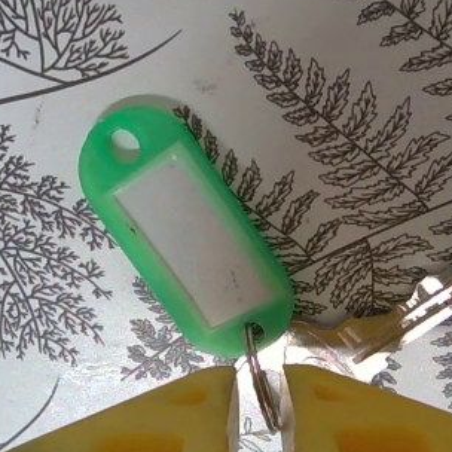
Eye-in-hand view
How wide must the gripper open to fit around the green tag @ x=153, y=189, in meters? Just the number. -> 0.02
What size is the green tag @ x=153, y=189 along its longest edge, in meters? Just the number. -> 0.05
